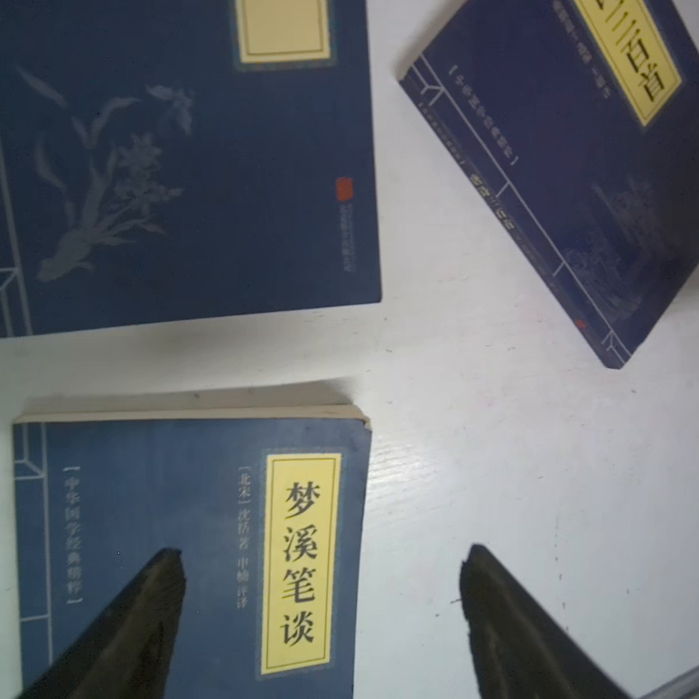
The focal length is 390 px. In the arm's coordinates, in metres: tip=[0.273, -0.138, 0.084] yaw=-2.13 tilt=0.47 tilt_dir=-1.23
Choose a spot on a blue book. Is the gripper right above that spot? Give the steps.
Blue book: pixel (232, 486)
Going straight down, the gripper lands at: (276, 459)
Offset right in the picture ≈ -0.017 m
Offset up in the picture ≈ -0.010 m
Picture right, in the arm's axes = (cos(yaw), sin(yaw)) = (cos(-2.13), sin(-2.13)) = (-0.531, -0.848)
Picture up, in the arm's axes = (-sin(yaw), cos(yaw)) = (0.848, -0.531)
Move = offset right × picture right + offset up × picture up = -0.017 × (-0.531, -0.848) + (-0.010) × (0.848, -0.531) = (0.001, 0.020) m
New position = tip + move = (0.273, -0.138) + (0.001, 0.020) = (0.274, -0.118) m
Distance to move = √(0.001² + 0.020²) = 0.02002 m
Lined up (within 0.02 m)? 0.02002 ≥ 0.02, so no
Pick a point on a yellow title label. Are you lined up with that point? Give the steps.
Yellow title label: pixel (302, 476)
Going straight down, the gripper lands at: (276, 459)
Offset right in the picture ≈ 0.011 m
Offset up in the picture ≈ -0.008 m
Picture right, in the arm's axes = (cos(yaw), sin(yaw)) = (cos(-2.13), sin(-2.13)) = (-0.531, -0.848)
Picture up, in the arm's axes = (-sin(yaw), cos(yaw)) = (0.848, -0.531)
Move = offset right × picture right + offset up × picture up = 0.011 × (-0.531, -0.848) + (-0.008) × (0.848, -0.531) = (-0.013, -0.005) m
New position = tip + move = (0.273, -0.138) + (-0.013, -0.005) = (0.260, -0.143) m
Distance to move = √((-0.013)² + (-0.005)²) = 0.014 m
Lined up (within 0.02 m)? 0.014 < 0.02, so yes
